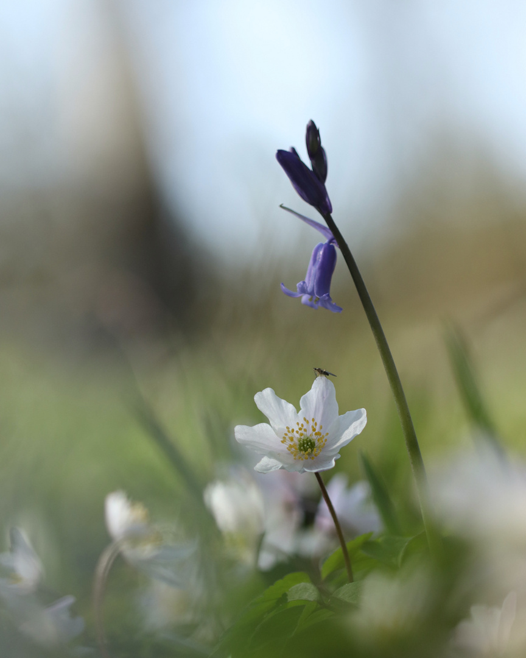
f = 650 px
(1) the depth at the flower stalk seen at <395, 389>?
1) 10.1 centimetres 2) 14.3 centimetres 3) 20.1 centimetres 4) 28.2 centimetres
Solution: 2) 14.3 centimetres
(2) For the white anemone flower seen at <301, 430> and the green leaf seen at <470, 385>, whose distance to the camera is larger?
1) the green leaf 2) the white anemone flower
Solution: 1) the green leaf
(3) Determine whether the bluebell flower seen at <306, 175> or the surface at <2, 516> is closer to the camera.
1) the surface at <2, 516> 2) the bluebell flower seen at <306, 175>
Solution: 2) the bluebell flower seen at <306, 175>
